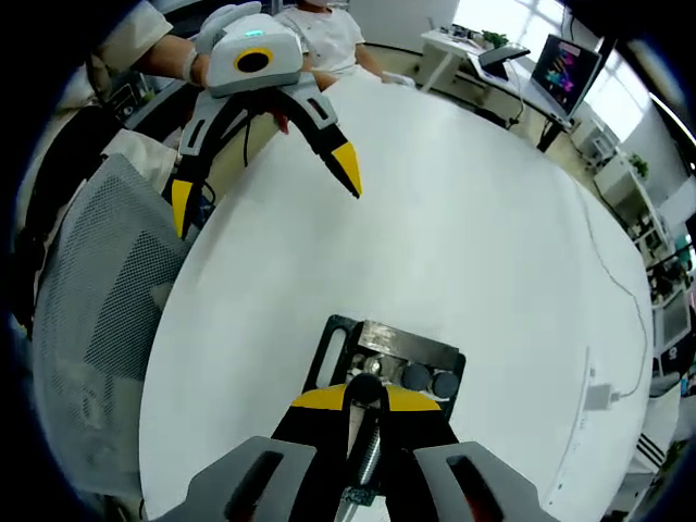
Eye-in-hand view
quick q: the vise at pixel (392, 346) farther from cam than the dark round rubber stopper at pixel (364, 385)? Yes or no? yes
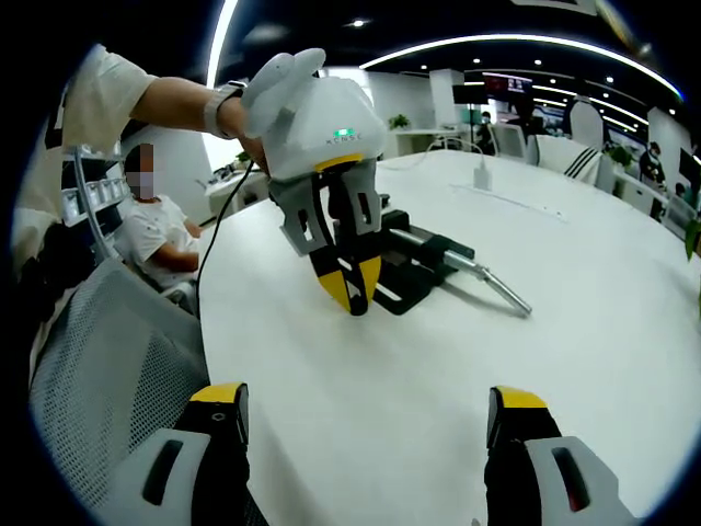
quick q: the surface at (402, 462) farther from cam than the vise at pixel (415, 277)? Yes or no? no
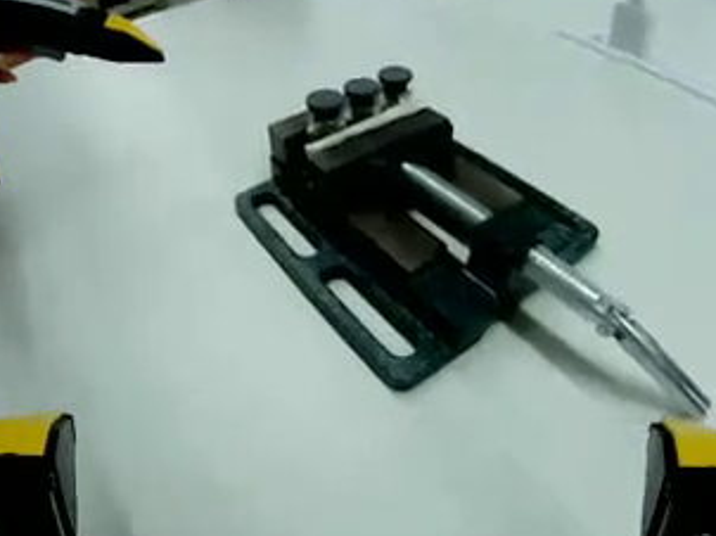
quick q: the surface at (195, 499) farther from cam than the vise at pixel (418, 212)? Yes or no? no
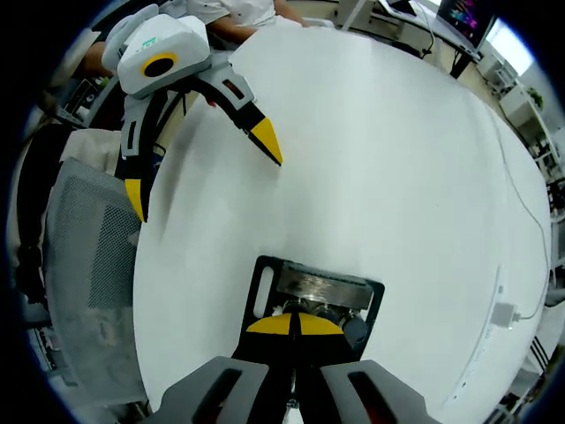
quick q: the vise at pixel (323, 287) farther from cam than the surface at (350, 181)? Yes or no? no
